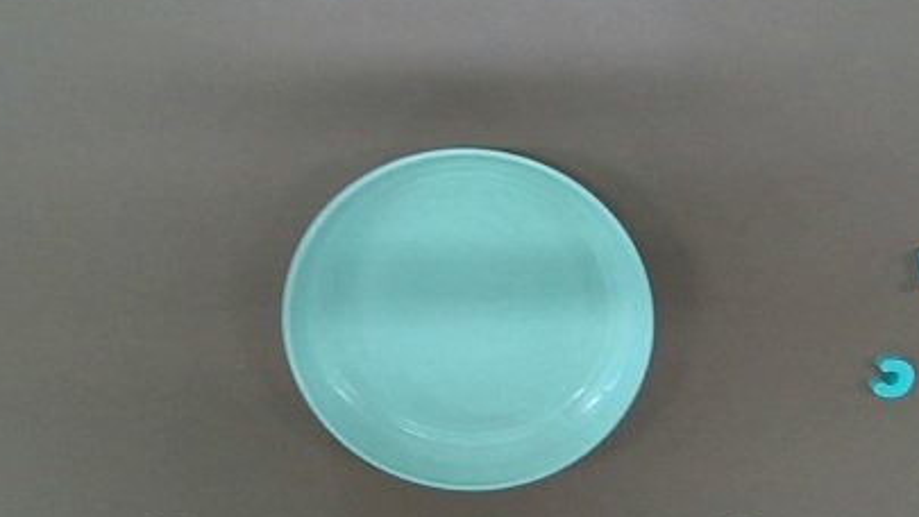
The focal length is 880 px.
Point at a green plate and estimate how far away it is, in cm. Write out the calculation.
Location: (470, 309)
Opposite edges: (284, 318), (652, 318)
Size in the image = 652 − 284 = 368 px
Actual size ≈ 19.6 cm
Depth = focal length × actual size ÷ size in the image = 880 × 19.6 ÷ 368 = 46.9 cm
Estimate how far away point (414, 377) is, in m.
0.497
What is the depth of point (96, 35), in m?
0.452
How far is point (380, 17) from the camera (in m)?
0.450
